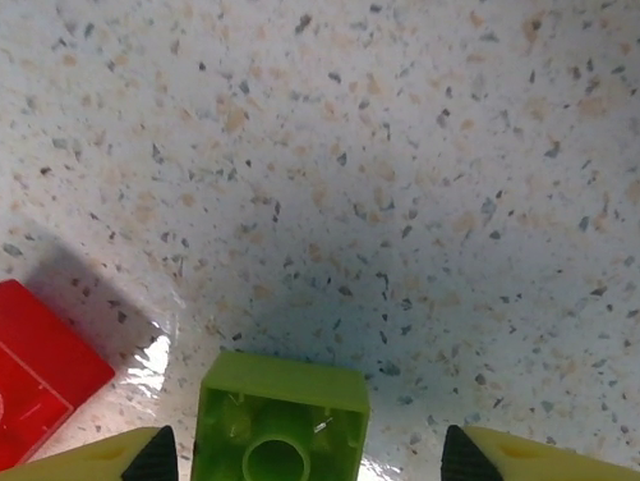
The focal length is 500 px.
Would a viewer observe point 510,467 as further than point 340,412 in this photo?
No

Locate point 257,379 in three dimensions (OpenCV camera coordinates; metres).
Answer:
(-0.012, 0.027, 0.095)

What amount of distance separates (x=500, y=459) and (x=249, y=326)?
2.33 inches

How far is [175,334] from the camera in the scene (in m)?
0.113

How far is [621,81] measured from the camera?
106mm

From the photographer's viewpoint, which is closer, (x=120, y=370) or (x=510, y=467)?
(x=510, y=467)

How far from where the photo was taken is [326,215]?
11.0 centimetres

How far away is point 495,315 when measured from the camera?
0.365 ft

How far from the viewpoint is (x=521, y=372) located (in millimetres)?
112

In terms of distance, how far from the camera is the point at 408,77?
10.7 cm

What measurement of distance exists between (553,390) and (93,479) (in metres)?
0.096

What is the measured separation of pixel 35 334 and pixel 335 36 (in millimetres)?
86

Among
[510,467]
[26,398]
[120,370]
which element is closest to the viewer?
[510,467]

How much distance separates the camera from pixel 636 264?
11.0 centimetres

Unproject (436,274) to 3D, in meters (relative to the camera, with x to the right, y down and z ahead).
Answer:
(0.025, 0.008, 0.111)

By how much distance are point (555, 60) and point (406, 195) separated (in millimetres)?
41

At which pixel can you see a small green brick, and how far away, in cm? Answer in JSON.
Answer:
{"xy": [277, 467], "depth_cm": 9.5}

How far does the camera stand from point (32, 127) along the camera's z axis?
0.357 feet
